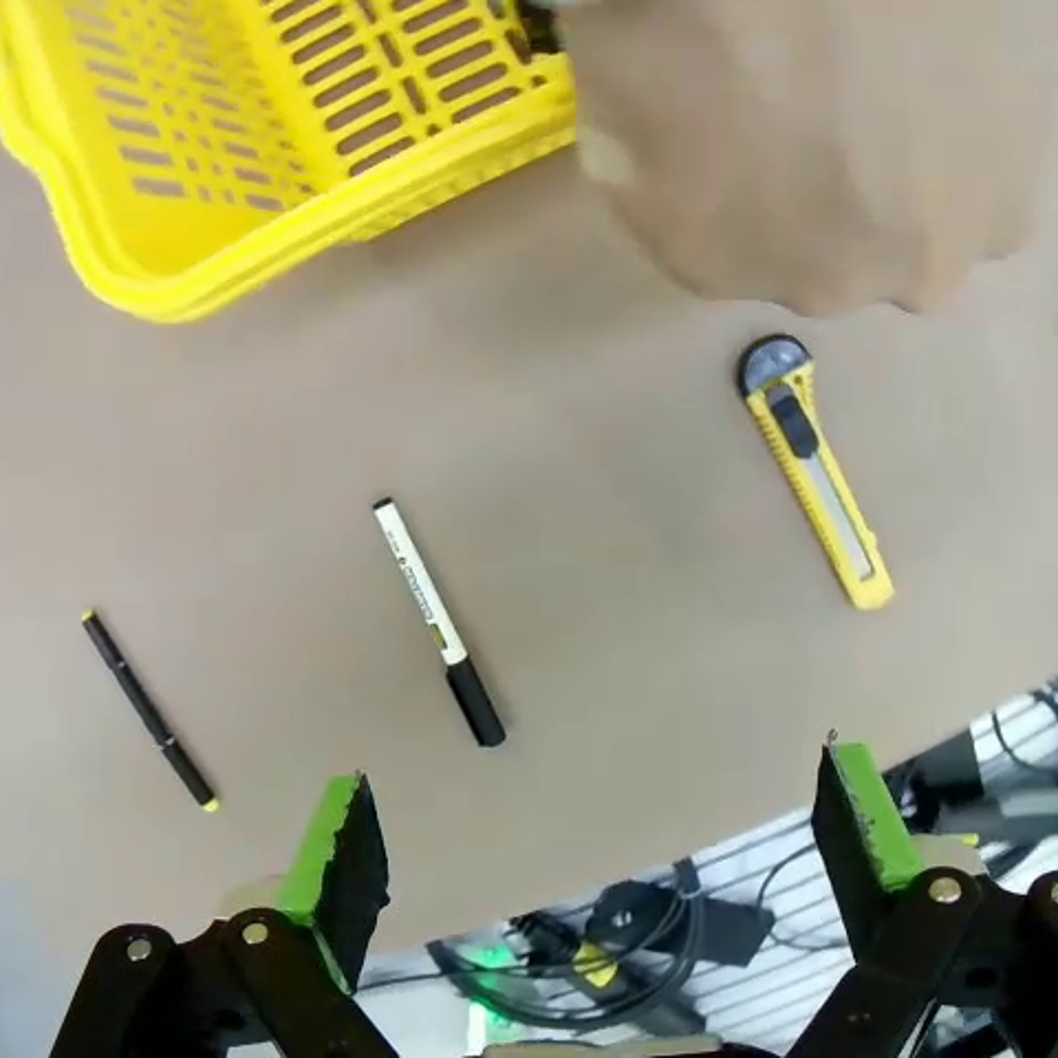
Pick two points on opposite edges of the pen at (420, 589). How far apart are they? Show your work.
Actual size ≈ 13.9 cm
Edges: (378, 501), (495, 745)
Size in the image = sqrt((495 - 378)^2 + (745 - 501)^2) = 271 px
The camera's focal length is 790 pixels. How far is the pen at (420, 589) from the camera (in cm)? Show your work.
Depth = focal length * actual size / size in the image = 790 * 13.9 / 271 = 40.5 cm
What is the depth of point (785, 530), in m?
0.387
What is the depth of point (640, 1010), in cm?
60.1
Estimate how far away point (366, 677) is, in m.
0.406
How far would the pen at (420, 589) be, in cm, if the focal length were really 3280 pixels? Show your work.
Depth = focal length * actual size / size in the image = 3280 * 13.9 / 271 = 168.2 cm
